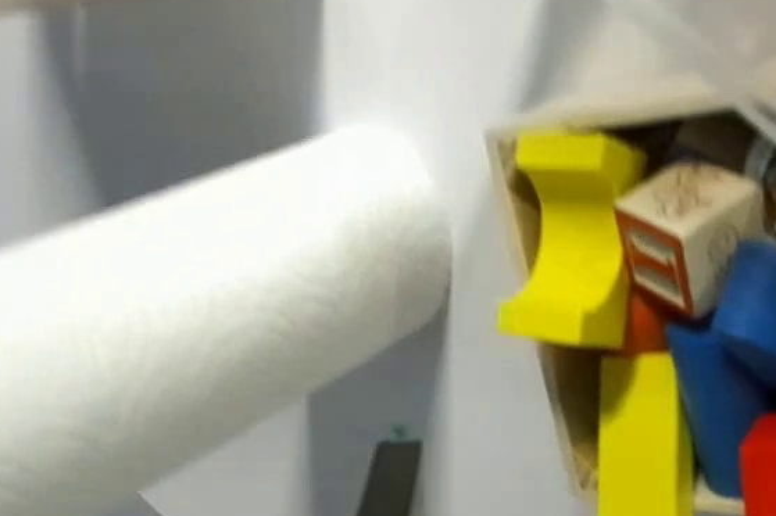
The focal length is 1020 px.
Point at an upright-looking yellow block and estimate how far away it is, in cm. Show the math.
Location: (646, 445)
Edges: (599, 447), (690, 447)
Size in pixels = 690 - 599 = 91 px
Real size: about 3.1 cm
Depth = focal length * real size / size in pixels = 1020 * 3.1 / 91 = 34.7 cm
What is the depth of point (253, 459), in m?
0.575
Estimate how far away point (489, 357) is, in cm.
44.3
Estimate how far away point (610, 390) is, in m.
0.340
